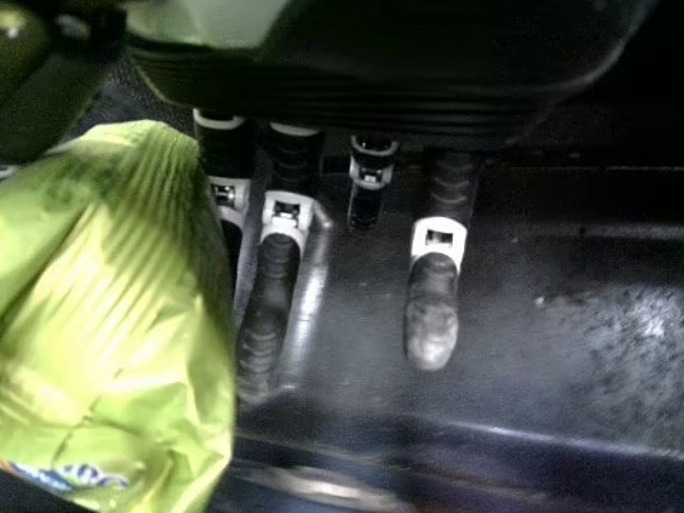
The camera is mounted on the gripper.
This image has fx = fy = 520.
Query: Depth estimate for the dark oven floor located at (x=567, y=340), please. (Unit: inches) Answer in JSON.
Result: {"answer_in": 11.1}
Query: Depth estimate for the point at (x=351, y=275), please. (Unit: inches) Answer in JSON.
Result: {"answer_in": 14.4}
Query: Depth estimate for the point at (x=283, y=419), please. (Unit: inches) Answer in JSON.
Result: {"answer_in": 13.5}
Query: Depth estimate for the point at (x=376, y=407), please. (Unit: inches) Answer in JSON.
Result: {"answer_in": 12.7}
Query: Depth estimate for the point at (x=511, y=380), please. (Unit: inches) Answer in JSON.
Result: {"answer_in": 11.4}
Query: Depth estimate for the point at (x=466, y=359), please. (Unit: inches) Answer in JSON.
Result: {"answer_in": 12.1}
